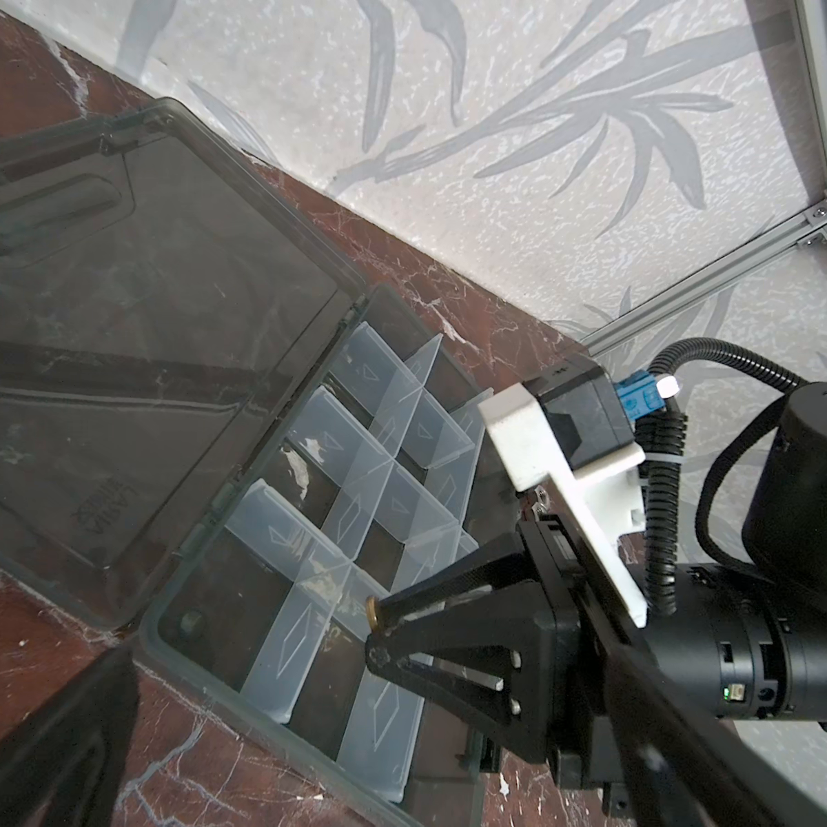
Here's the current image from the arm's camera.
fingertip-to-lid at (36,322) distance - 24 cm
